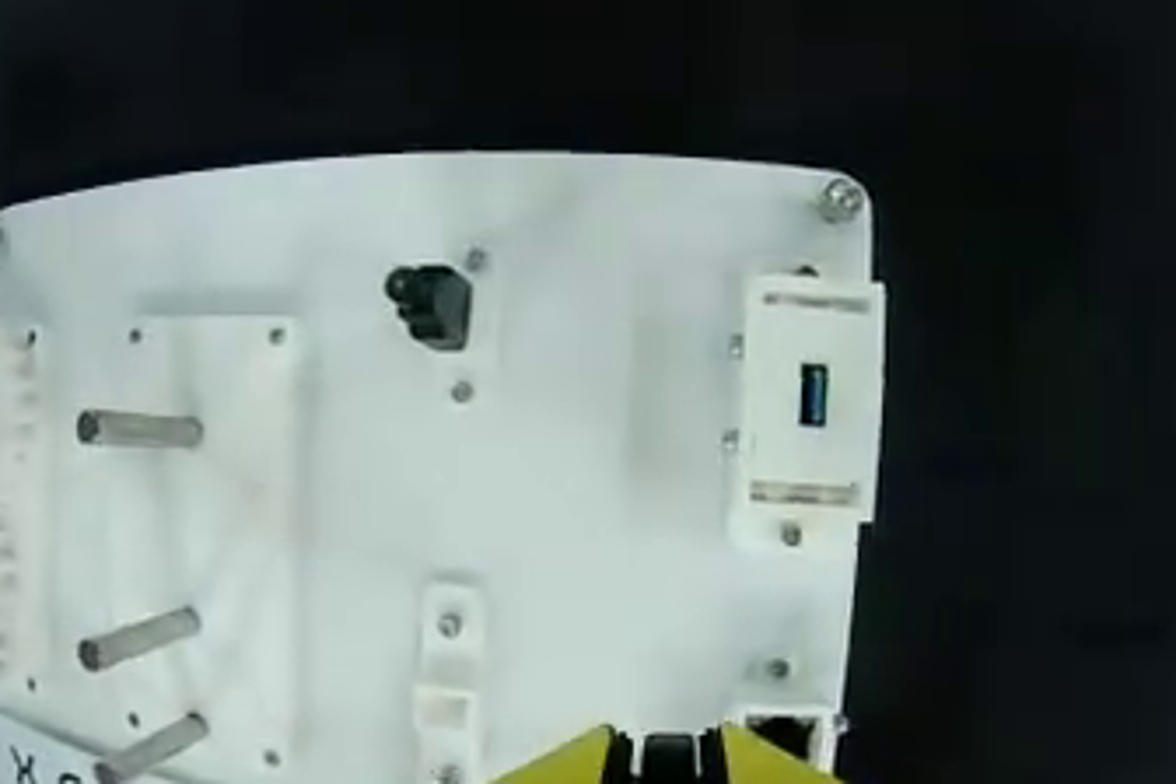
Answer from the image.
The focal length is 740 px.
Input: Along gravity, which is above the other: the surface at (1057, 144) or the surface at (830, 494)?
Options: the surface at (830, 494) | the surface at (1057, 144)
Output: the surface at (830, 494)
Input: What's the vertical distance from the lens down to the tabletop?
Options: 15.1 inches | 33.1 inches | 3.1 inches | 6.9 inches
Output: 6.9 inches
